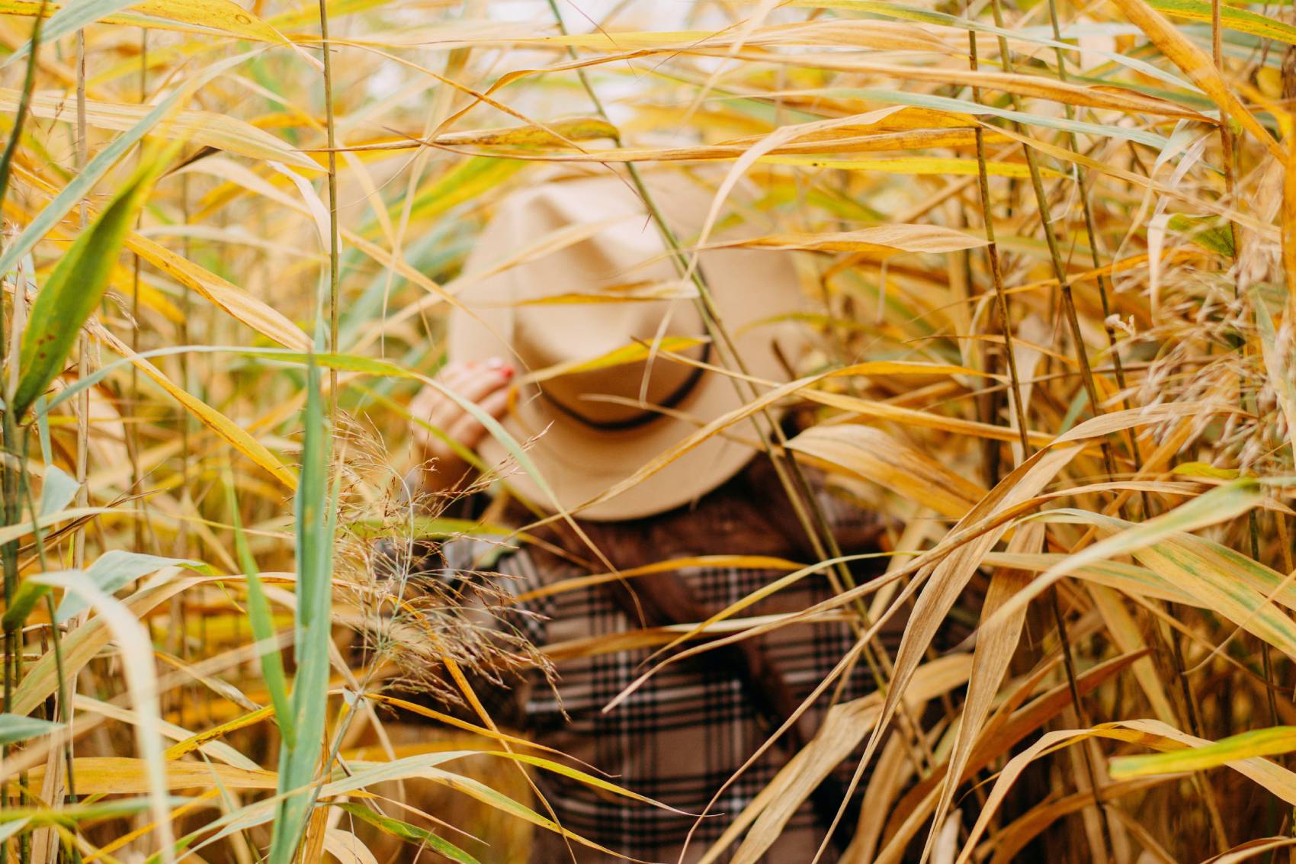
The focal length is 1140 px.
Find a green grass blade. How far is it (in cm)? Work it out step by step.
Pixel: (262, 623)
Opposite edges: (226, 473), (290, 747)
Size in the image = sqrt((290 - 226)^2 + (747 - 473)^2) = 281 px
Actual size: about 18.5 cm
Distance = focal length * actual size / size in the image = 1140 * 18.5 / 281 = 75.1 cm
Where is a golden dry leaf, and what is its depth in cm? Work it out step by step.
Pixel: (867, 240)
Opposite edges: (709, 245), (984, 238)
Size in the image = sqrt((984 - 709)^2 + (245 - 238)^2) = 275 px
Actual size: about 22.7 cm
Distance = focal length * actual size / size in the image = 1140 * 22.7 / 275 = 94.1 cm
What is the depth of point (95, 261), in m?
0.76
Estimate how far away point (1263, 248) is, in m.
0.81
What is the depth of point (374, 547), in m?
0.91
